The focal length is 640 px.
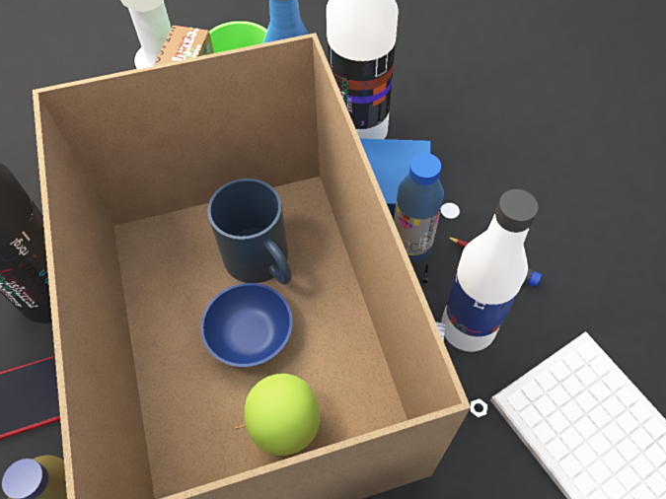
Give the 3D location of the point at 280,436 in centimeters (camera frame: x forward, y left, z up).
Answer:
(57.1, 4.6, -16.6)

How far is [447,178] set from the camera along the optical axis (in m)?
0.80

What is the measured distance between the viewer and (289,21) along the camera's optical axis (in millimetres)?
667

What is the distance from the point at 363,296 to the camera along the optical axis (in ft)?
2.31

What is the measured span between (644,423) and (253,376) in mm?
395

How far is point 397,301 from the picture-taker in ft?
1.78

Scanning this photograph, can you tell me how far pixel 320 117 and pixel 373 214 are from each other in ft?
0.60

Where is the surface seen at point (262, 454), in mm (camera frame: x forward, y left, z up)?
(625, 68, -199)

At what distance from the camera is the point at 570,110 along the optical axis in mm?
851

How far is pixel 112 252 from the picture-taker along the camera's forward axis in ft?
2.35

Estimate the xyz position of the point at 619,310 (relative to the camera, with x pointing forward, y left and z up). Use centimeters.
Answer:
(70.0, -31.8, -6.7)

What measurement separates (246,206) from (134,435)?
0.26 meters

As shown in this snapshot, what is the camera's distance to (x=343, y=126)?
1.882ft

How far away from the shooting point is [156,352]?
0.68 metres

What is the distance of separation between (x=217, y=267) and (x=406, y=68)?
39.5 cm

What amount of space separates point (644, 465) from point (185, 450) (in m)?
0.44

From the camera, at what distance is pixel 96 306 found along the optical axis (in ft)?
1.90

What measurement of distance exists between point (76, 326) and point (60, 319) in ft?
0.12
